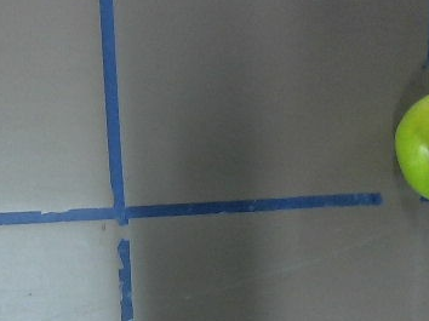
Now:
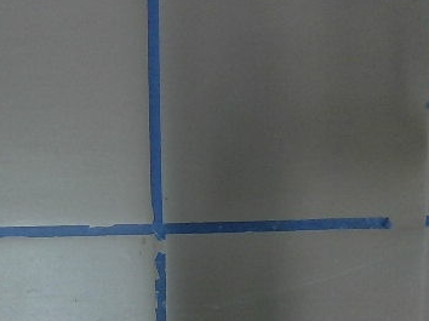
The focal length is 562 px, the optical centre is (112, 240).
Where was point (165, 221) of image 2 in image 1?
[127, 204]
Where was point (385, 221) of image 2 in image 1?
[376, 196]
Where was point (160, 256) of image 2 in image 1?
[123, 243]
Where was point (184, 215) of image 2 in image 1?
[149, 196]
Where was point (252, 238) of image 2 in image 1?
[227, 219]
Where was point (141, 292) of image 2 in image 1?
[103, 284]
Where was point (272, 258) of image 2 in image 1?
[249, 241]
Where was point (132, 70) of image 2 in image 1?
[83, 28]
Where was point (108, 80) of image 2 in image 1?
[55, 40]
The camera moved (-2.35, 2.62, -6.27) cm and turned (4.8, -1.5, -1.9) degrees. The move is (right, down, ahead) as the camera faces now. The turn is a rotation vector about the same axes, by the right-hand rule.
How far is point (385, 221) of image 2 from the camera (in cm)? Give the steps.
Same point in image 1: (376, 196)
Lens distortion: small
With the camera's turn undone = (376, 196) rotated by (-4.8, 1.5, 1.9) degrees = (394, 252)
Disparity in y = 252 - 221 = 31 px
Pixels from centre = 252 - 240 = 12 px
Depth = (focal length × move down - pixels from centre × move ahead) / disparity = (562 × 2.62 - 12 × (-6.27)) / 31 = (1472.44 - (-75.24)) / 31 = 1547.68 / 31 = 49.9 cm
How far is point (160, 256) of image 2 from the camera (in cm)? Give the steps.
Same point in image 1: (123, 243)
Lens distortion: small
With the camera's turn undone = (123, 243) rotated by (-4.8, 1.5, 1.9) degrees = (137, 291)
Disparity in y = 291 - 256 = 35 px
Pixels from centre = 291 - 240 = 51 px
Depth = (focal length × move down - pixels from centre × move ahead) / disparity = (562 × 2.62 - 51 × (-6.27)) / 35 = (1472.44 - (-319.77)) / 35 = 1792.21 / 35 = 51.2 cm
